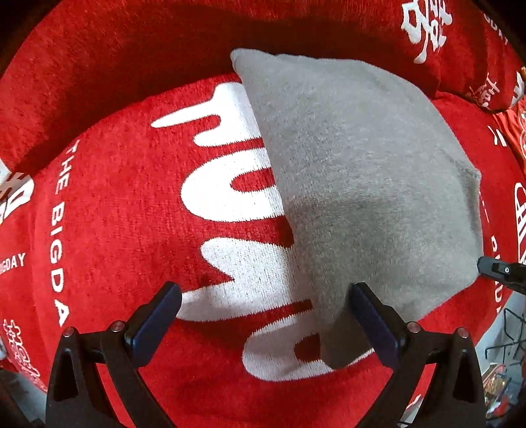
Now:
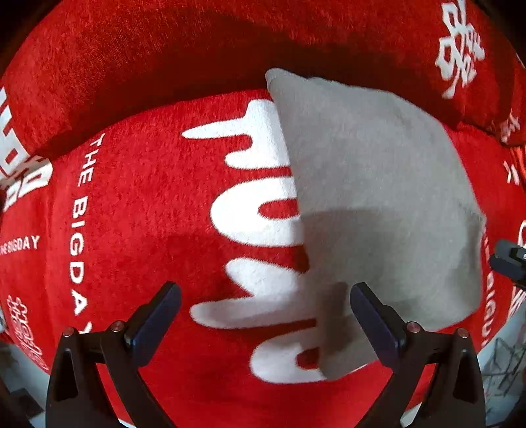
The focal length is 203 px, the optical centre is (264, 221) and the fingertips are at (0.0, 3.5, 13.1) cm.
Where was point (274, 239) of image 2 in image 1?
[251, 213]
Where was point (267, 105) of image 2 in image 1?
[235, 86]
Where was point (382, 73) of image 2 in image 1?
[349, 43]
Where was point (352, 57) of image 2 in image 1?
[315, 28]
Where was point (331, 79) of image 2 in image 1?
[299, 54]
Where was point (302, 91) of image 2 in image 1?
[266, 63]
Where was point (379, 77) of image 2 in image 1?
[347, 47]
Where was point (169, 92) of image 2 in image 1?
[136, 86]
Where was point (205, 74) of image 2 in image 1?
[170, 65]
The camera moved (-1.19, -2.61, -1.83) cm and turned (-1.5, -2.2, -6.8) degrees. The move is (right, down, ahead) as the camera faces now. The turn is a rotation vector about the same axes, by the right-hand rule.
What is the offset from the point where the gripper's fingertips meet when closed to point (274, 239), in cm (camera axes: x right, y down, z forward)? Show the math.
Same point in image 1: (251, 213)
Lens distortion: small
With the camera's turn undone = (251, 213) rotated by (1.5, 2.2, 6.8) degrees = (260, 207)
Shift in y = 207 − 239 = -32 px
Pixels from centre = 207 − 221 = -14 px
Depth = (focal length × move down − pixels from centre × move ahead) / shift = (203 × (-2.61) − (-14) × (-1.83)) / (-32) = (-529.83 − 25.62) / (-32) = -555.45 / (-32) = 17.4 cm
Right of the camera = (x − centre x) × depth / focal length = (274 − 264) × 17.4 / 203 = 0.9 cm
Down from the camera = (y − centre y) × depth / focal length = (239 − 221) × 17.4 / 203 = 1.5 cm
Offset = (right, down, depth) − fingertips = (0.9, 1.5, 17.4) − (0.0, 3.5, 13.1) = (0.9, -2.0, 4.3) cm
Between the fingers? no
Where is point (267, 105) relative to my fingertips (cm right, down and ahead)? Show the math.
Same point in image 1: (235, 86)
Lens distortion: too large to triangulate
Estimated depth ≈ 20.3 cm
Right of the camera ≈ 0.4 cm
Down from the camera ≈ -13.2 cm
Offset = (right, down, depth) − fingertips = (0.4, -13.2, 20.3) − (0.0, 3.5, 13.1) = (0.4, -16.7, 7.2) cm
Between the fingers? no
